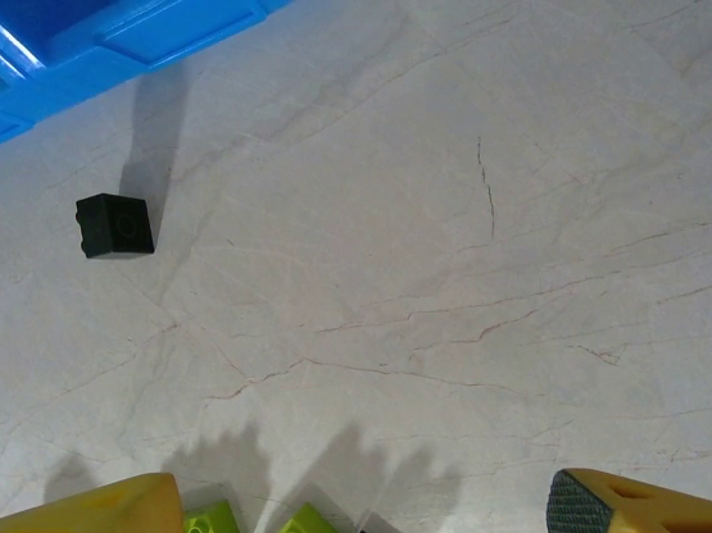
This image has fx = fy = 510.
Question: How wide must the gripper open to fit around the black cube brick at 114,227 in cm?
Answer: 3.6 cm

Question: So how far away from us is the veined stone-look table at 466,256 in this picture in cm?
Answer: 23.3 cm

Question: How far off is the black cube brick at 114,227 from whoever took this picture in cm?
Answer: 26.5 cm

